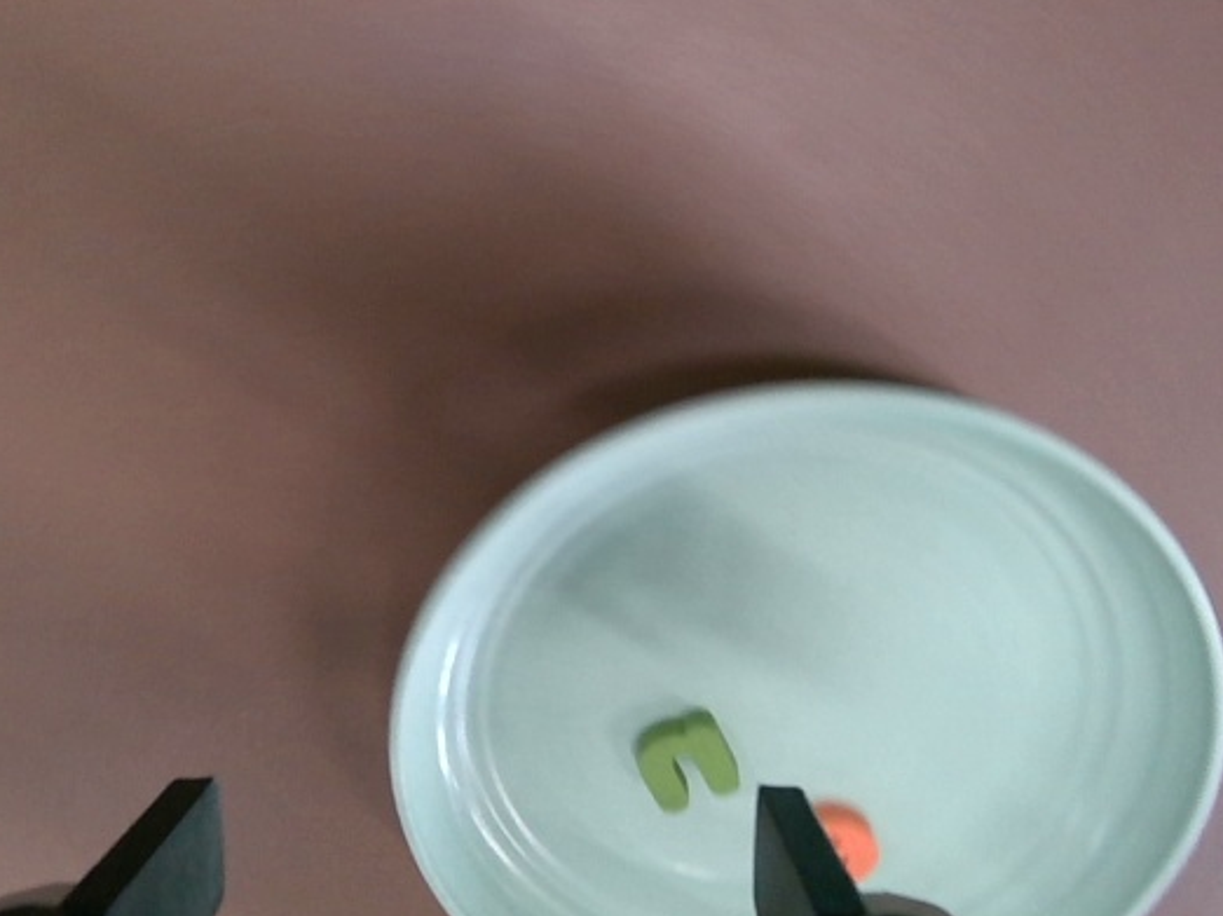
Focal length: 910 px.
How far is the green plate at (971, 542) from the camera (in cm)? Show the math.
Real span ≈ 19.3 cm
Edges: (393, 769), (1217, 630)
Span in the image = √((1217 − 393)² + (769 − 630)²) = 836 px
Depth = focal length × real span ÷ span in the image = 910 × 19.3 ÷ 836 = 21.0 cm
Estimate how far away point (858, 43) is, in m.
0.186
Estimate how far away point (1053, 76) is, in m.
0.186
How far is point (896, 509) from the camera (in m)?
0.216
